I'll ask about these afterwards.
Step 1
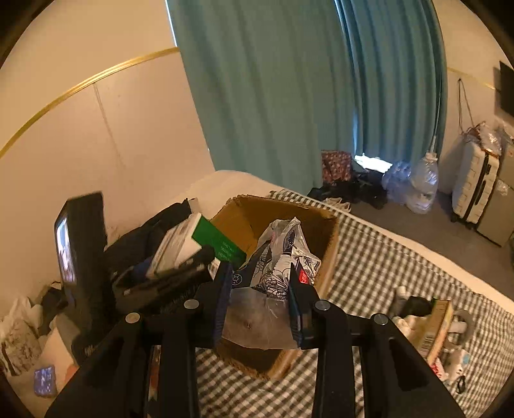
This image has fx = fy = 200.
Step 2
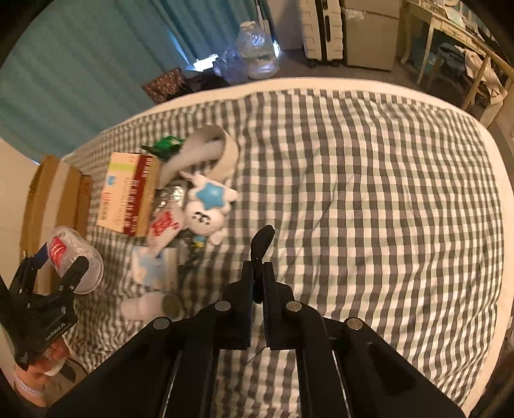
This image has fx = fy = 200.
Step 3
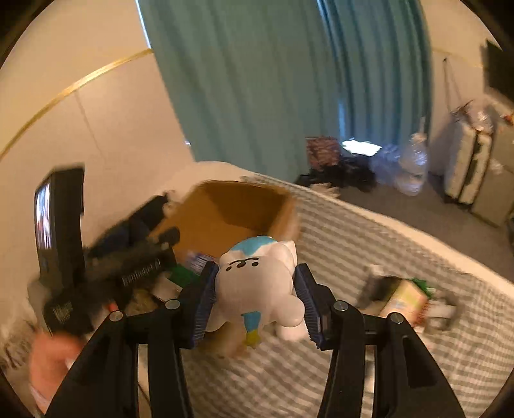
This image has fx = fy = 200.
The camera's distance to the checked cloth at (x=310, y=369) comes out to 23.5 cm.
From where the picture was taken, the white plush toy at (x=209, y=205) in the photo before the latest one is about 19.5 cm away.
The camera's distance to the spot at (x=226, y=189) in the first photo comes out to 68.0 cm.
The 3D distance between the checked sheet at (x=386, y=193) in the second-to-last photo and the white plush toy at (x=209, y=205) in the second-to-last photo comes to 19.0 cm.
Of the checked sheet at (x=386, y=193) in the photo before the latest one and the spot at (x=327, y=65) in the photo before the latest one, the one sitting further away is the spot at (x=327, y=65) in the photo before the latest one.
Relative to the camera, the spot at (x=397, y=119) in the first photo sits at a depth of 130.6 cm.
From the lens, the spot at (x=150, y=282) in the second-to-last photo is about 20.2 cm away.
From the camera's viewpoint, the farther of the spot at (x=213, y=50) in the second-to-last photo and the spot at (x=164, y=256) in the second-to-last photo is the spot at (x=213, y=50) in the second-to-last photo.
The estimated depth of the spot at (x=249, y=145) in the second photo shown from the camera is 23.4 cm.
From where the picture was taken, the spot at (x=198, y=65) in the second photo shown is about 146.6 cm away.
